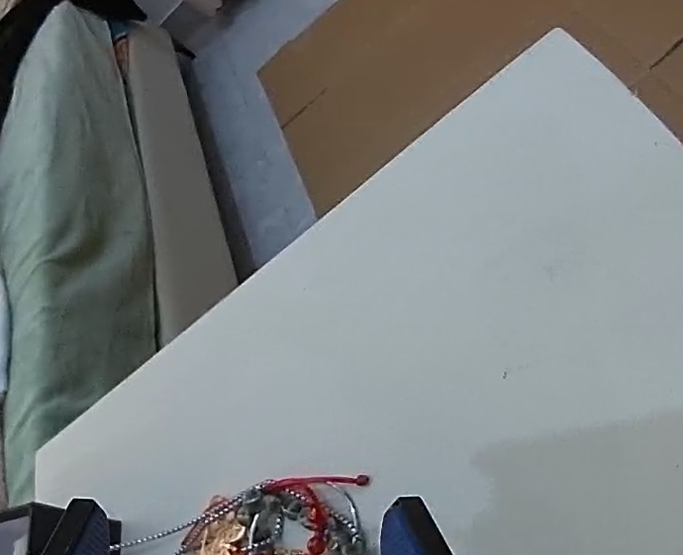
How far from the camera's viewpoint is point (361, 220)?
0.947 ft

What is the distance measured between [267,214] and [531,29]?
56.5 cm

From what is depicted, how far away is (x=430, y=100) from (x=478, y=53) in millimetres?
113

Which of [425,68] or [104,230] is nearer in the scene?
[104,230]

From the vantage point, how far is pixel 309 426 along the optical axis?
10.22 inches

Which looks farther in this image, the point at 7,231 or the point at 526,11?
the point at 526,11

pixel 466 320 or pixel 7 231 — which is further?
pixel 7 231

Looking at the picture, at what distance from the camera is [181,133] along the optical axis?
3.608ft

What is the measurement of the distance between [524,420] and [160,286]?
23.29 inches

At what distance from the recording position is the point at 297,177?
3.564 ft

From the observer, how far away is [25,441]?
443 millimetres

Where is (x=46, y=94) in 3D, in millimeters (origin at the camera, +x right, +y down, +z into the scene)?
(-443, -298, 838)

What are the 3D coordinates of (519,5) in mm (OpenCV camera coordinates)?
(303, -449, 905)

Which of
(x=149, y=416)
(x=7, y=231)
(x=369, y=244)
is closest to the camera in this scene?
(x=369, y=244)

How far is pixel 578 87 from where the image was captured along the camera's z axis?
23.6 centimetres

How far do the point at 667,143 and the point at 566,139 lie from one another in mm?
43

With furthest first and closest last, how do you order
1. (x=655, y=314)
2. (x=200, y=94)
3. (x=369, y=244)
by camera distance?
(x=200, y=94), (x=369, y=244), (x=655, y=314)

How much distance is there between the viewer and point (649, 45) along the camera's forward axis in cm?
72.4

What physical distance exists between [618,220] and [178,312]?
58.8 centimetres

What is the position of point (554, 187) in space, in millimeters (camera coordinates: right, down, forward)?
(84, -36, 228)

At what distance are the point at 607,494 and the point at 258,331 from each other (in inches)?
7.38

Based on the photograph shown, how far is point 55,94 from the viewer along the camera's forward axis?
0.835 meters

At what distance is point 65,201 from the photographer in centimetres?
67.7
